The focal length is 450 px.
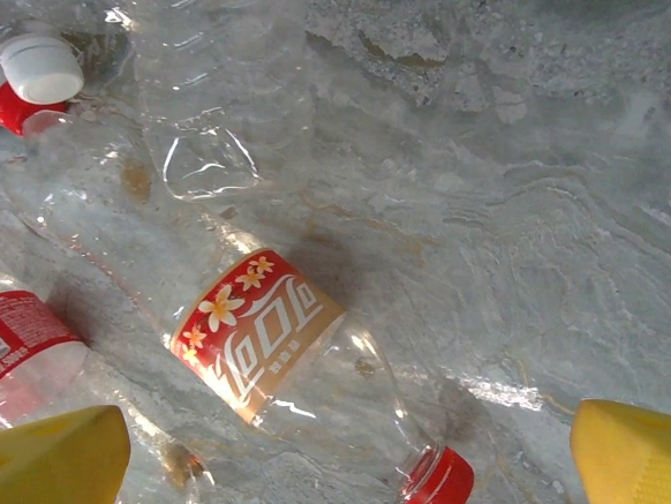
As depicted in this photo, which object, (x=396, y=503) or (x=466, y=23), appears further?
(x=396, y=503)

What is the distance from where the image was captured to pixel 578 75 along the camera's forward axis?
0.561 ft

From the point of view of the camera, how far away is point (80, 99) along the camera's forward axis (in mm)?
257

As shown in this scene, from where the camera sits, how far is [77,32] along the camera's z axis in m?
0.251

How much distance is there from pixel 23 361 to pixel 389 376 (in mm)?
187

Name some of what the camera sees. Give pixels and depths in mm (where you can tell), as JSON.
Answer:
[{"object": "clear flower-labelled bottle", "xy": [256, 330]}, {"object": "grey marbled tabletop", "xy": [552, 209], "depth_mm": 180}]

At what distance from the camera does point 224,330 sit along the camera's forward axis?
16.9 centimetres

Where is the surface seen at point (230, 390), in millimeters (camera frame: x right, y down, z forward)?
(-40, 53, 172)

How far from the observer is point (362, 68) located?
0.654 feet

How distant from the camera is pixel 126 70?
24.3 cm

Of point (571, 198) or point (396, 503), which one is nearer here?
point (571, 198)

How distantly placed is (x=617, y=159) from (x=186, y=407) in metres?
0.249

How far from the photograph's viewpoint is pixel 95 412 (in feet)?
0.285

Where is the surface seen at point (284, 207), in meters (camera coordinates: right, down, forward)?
(-0.025, -0.022, 0.222)

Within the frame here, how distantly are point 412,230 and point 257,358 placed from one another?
8.7 centimetres

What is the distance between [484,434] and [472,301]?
62 millimetres

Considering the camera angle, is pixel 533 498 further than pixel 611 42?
Yes

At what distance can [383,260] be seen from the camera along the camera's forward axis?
0.208 m
